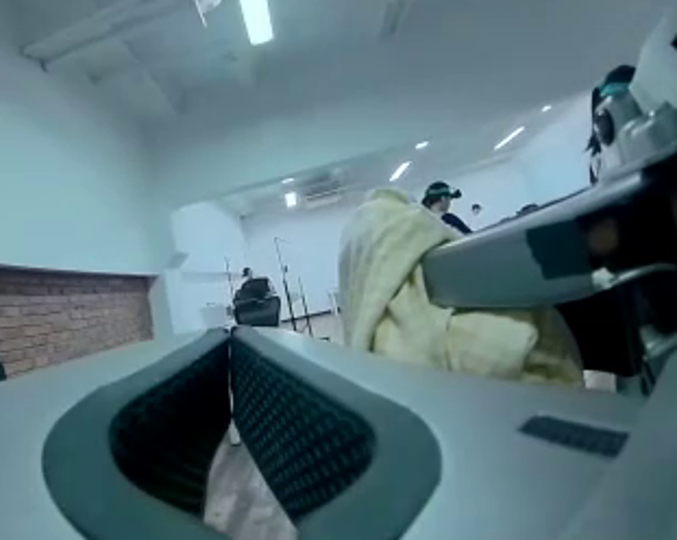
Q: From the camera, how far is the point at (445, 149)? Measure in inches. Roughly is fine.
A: About 224 in.
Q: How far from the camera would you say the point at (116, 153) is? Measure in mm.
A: Maybe 2146 mm.
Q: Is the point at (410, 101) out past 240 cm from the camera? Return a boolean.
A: True
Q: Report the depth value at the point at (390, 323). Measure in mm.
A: Looks like 175 mm.
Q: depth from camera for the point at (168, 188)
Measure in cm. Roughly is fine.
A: The depth is 280 cm.
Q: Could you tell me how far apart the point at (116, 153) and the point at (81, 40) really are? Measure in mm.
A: Around 1133 mm.
